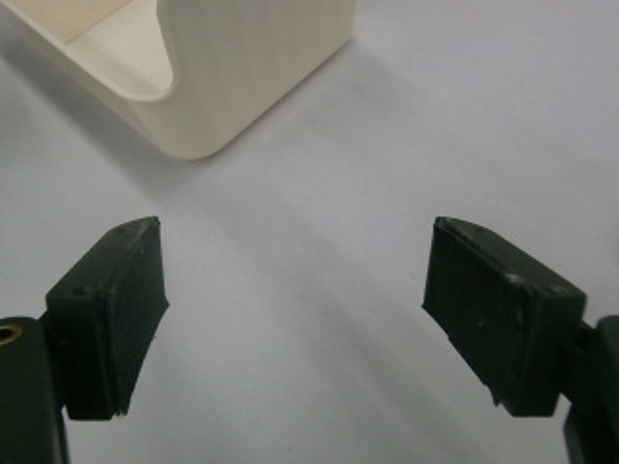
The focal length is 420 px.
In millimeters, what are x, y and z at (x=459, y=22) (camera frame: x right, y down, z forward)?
(82, -116, 240)

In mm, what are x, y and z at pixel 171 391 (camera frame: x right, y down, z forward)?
(-51, 59, 151)

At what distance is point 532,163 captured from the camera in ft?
0.614

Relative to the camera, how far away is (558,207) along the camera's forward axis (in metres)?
0.175

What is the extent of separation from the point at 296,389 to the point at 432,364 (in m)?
0.048

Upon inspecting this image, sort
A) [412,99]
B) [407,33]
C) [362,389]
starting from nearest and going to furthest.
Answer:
[362,389]
[412,99]
[407,33]

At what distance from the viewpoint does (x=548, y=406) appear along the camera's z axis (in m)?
0.075

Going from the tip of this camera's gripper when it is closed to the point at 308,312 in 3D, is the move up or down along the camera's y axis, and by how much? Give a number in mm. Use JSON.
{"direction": "down", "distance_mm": 24}

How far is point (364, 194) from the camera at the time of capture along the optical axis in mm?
188

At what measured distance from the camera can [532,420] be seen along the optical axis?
0.138 m

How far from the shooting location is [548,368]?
0.241 feet

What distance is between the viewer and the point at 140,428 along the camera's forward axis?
0.477ft

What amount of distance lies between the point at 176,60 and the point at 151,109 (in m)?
0.026

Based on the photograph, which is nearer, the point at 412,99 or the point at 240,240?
the point at 240,240

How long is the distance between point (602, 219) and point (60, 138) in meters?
0.265

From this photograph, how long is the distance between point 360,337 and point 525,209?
3.35 inches

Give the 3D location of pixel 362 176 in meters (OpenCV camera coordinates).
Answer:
(0.023, -0.025, 0.193)

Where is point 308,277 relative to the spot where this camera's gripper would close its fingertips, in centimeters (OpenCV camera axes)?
(0.1, 1.2, 5.7)

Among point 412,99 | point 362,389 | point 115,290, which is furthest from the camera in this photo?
point 412,99

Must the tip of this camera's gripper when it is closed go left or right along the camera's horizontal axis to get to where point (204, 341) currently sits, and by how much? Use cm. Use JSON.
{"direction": "left", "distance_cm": 4.0}

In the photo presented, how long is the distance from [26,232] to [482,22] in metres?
0.265

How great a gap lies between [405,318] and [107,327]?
11.6cm

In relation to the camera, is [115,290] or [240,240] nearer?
[115,290]

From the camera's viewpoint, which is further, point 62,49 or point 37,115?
point 37,115

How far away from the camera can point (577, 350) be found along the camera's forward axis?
0.230 feet

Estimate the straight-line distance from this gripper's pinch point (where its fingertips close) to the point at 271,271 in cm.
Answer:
6.2

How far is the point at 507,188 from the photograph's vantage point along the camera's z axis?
18.2 centimetres
